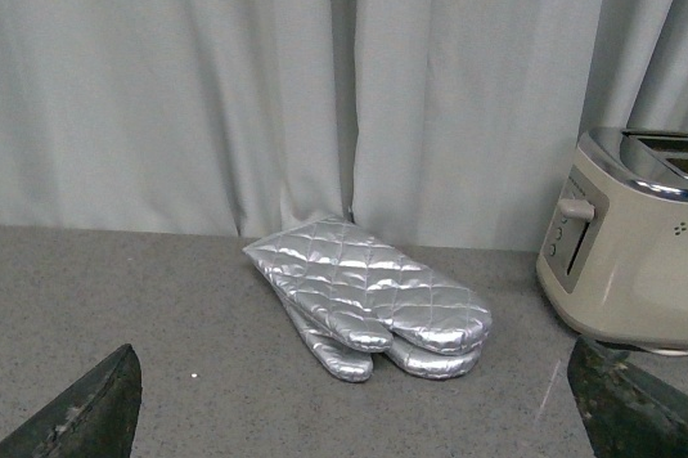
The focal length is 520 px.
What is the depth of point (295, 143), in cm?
62.3
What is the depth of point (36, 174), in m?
0.68
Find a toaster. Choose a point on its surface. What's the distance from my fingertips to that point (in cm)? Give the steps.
Where the fingertips would meet: pixel (352, 355), depth ~ 10.2 cm
Toaster: pixel (625, 257), depth ~ 47.5 cm
Ahead = object depth - fingertip depth = 47.5 - 10.2 = 37.3 cm
Right of the fingertips ~ 29.3 cm
Down from the fingertips ~ -2.3 cm
Total distance = sqrt(ahead**2 + right**2 + down**2) = sqrt(37.3**2 + 29.3**2 + (-2.3)**2) = 47.5 cm
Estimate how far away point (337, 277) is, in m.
0.58
